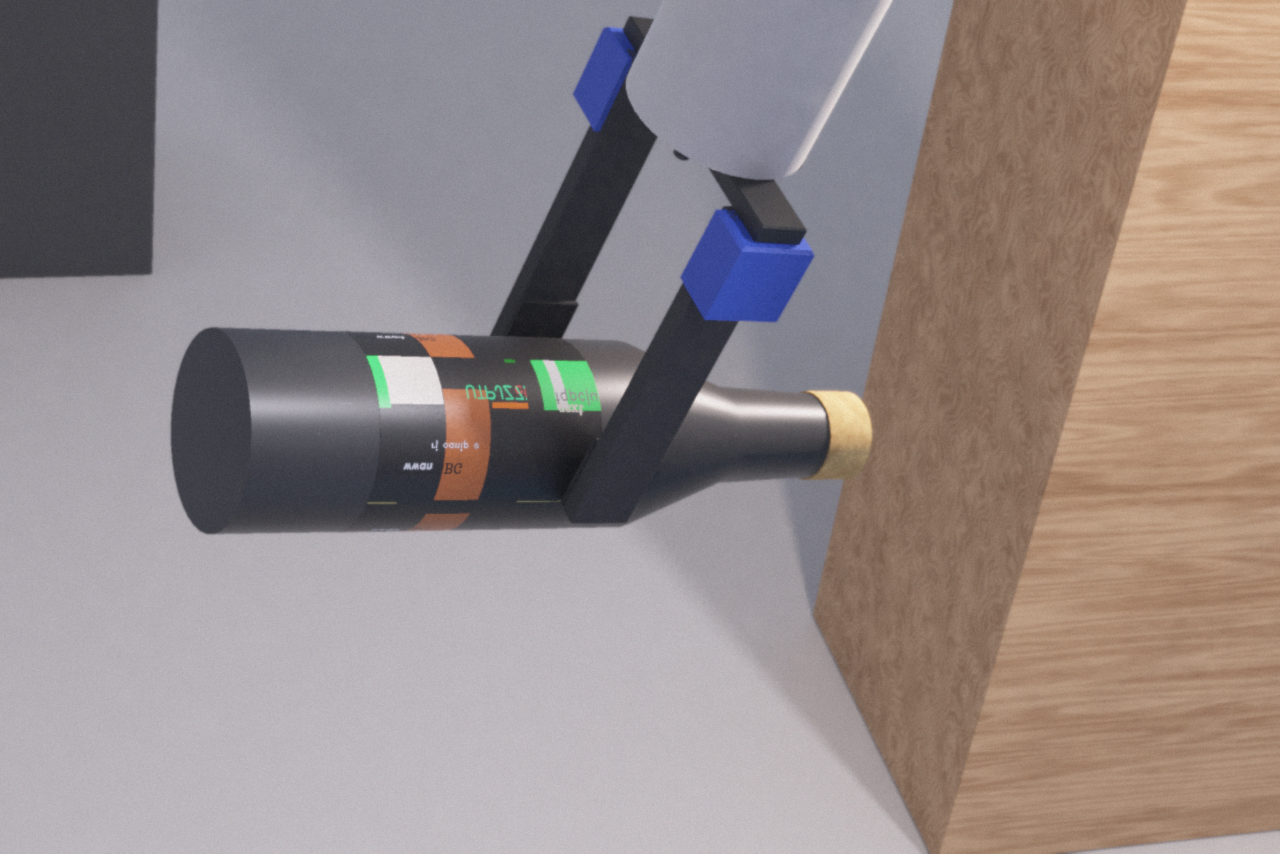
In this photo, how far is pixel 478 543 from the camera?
214.7 cm

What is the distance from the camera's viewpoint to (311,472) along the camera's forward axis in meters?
0.675

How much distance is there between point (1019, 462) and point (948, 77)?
0.999 feet

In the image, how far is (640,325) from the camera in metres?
2.483

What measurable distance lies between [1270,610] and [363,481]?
1.261 metres

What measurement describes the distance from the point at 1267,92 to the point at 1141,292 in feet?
0.514

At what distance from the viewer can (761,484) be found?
228.0cm

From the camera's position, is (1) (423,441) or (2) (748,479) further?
(2) (748,479)

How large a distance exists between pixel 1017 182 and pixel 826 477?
933 millimetres

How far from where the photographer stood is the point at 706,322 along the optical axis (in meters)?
0.678

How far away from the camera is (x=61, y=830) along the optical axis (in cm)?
179.4

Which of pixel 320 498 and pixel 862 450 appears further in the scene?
pixel 862 450

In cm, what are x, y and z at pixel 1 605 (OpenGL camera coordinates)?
(-53.4, -14.9, -199.2)

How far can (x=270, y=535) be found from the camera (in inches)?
83.31

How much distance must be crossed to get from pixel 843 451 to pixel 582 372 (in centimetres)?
11.1

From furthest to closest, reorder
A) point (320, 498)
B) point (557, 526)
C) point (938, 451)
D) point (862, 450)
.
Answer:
1. point (938, 451)
2. point (862, 450)
3. point (557, 526)
4. point (320, 498)

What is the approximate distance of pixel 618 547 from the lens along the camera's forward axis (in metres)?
2.170

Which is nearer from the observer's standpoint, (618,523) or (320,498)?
(320,498)

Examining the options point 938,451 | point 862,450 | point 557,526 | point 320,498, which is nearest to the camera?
point 320,498

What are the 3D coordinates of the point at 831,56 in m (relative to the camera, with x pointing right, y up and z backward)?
(0.051, 0.099, -0.636)

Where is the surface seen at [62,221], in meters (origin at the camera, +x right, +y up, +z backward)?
(-0.574, 0.204, -2.368)

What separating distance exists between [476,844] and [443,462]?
1.187m

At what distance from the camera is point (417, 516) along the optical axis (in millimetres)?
706
